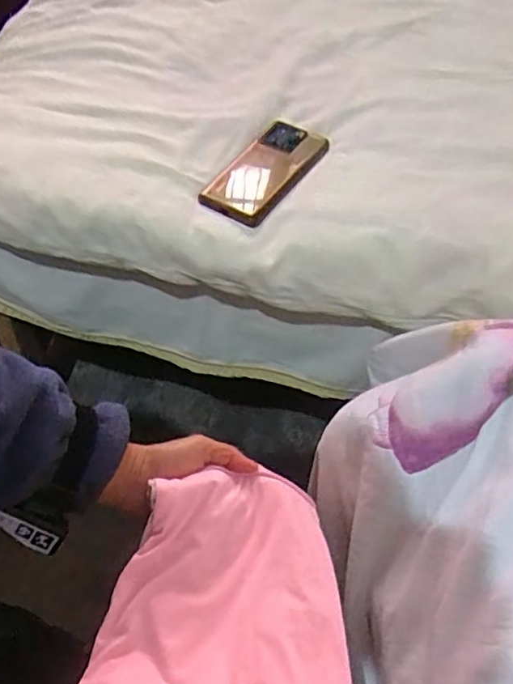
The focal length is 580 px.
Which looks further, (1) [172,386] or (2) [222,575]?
(1) [172,386]

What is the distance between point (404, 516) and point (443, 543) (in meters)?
0.041

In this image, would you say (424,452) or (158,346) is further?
(158,346)

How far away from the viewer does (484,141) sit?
2.385ft

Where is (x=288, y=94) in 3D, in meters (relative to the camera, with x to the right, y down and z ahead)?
(0.034, -0.293, 0.763)

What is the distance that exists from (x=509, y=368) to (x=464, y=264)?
197 millimetres

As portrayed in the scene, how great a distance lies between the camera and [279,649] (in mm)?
380

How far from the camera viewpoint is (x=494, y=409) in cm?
44.1

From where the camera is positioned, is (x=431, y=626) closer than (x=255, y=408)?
Yes

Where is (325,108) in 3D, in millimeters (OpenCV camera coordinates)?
(76, -266, 739)

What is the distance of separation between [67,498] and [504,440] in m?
0.325

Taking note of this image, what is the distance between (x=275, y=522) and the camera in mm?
467

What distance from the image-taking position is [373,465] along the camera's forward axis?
0.484 meters

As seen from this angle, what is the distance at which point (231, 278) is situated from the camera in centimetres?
63.5

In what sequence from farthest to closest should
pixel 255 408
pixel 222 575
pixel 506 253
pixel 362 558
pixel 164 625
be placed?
pixel 255 408 → pixel 506 253 → pixel 362 558 → pixel 222 575 → pixel 164 625

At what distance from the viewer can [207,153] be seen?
2.286 feet

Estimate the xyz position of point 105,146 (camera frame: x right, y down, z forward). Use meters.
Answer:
(-0.174, -0.216, 0.680)

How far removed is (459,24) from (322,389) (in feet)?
1.774

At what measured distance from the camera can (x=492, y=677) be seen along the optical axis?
0.341 metres

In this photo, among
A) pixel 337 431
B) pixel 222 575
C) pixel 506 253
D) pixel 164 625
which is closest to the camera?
pixel 164 625

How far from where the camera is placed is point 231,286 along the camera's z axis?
2.120 feet

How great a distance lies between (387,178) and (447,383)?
295 millimetres

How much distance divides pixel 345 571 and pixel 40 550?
0.261 meters
